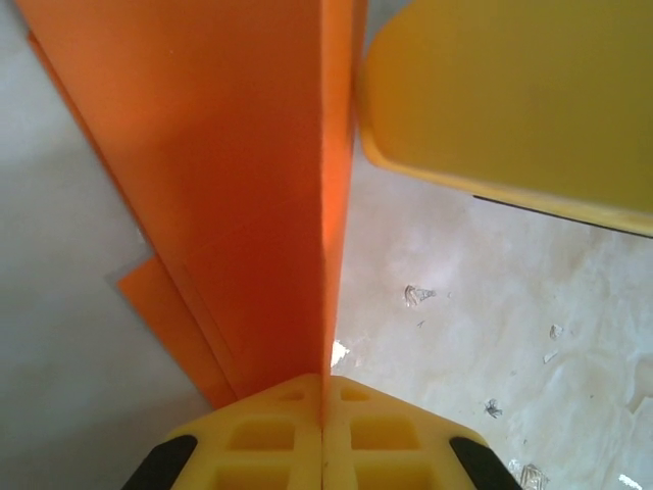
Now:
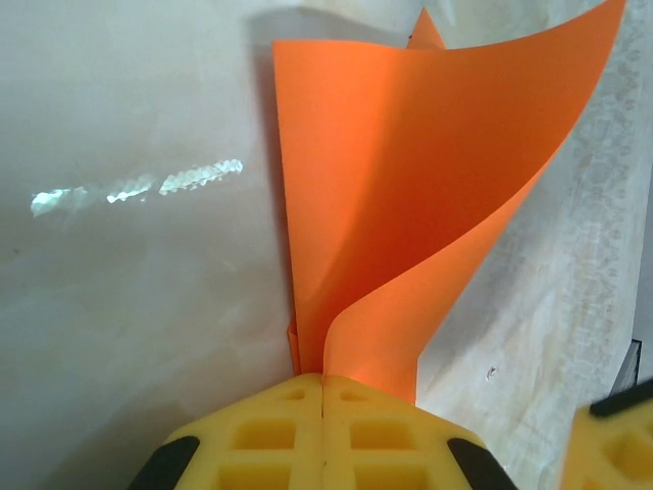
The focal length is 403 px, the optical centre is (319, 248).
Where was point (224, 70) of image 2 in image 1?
out of view
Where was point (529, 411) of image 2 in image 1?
[589, 263]
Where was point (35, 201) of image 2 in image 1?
out of view
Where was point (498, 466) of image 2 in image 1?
on the gripper
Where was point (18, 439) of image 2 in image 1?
out of view
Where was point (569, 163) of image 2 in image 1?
out of view
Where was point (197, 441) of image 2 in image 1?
on the gripper
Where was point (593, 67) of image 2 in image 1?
out of view
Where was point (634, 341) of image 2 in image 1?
out of view
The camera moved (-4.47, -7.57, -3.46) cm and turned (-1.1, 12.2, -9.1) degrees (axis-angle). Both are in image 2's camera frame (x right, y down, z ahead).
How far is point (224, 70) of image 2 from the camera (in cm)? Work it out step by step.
Match in image 1: out of view, so can't triangulate
Depth by eye ≈ 7.0 cm
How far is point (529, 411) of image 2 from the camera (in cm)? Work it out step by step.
Match in image 1: (589, 263)
Lens distortion: small
Without the rotation = (589, 263) rotated by (1.1, -12.2, 9.1) degrees = (474, 286)
Parallax in y = 286 - 411 = -125 px
Pixels from centre = 286 - 248 = 38 px
Depth = (focal length * move down - pixels from centre * move ahead) / parallax = (403 * (-7.57) - 38 * (-3.46)) / (-125) = (-3050.71 - (-131.48)) / (-125) = -2919.23 / (-125) = 23.4 cm
